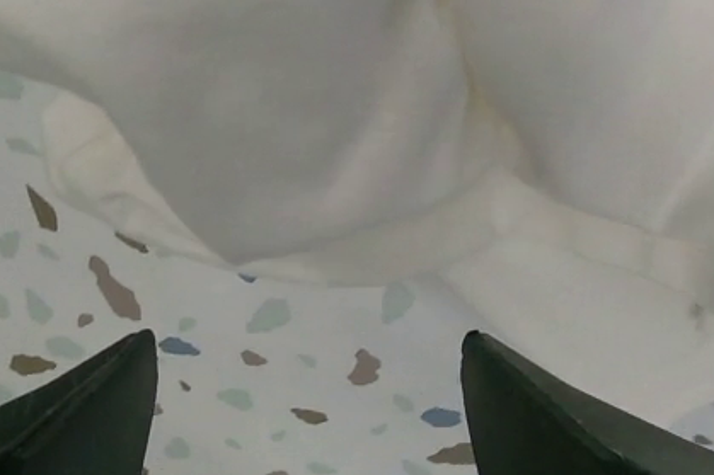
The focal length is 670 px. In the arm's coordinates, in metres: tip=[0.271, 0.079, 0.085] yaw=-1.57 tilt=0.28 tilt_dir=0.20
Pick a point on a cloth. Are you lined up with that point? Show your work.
Cloth: pixel (343, 34)
Where the gripper would land: (315, 260)
Gap right in the picture ≈ 0.006 m
Gap up in the picture ≈ 0.061 m
Picture right, in the arm's axes = (cos(yaw), sin(yaw)) = (cos(-1.57), sin(-1.57)) = (0.001, -1.000)
Picture up, in the arm's axes = (-sin(yaw), cos(yaw)) = (1.000, 0.001)
Move = gap right × picture right + gap up × picture up = 0.006 × (0.001, -1.000) + 0.061 × (1.000, 0.001) = (0.061, -0.006) m
Target = tip + move = (0.271, 0.079) + (0.061, -0.006) = (0.332, 0.073) m
Length of the move = √(0.061² + (-0.006)²) = 0.061 m
Lined up (within 0.02 m)? 0.061 ≥ 0.02, so no
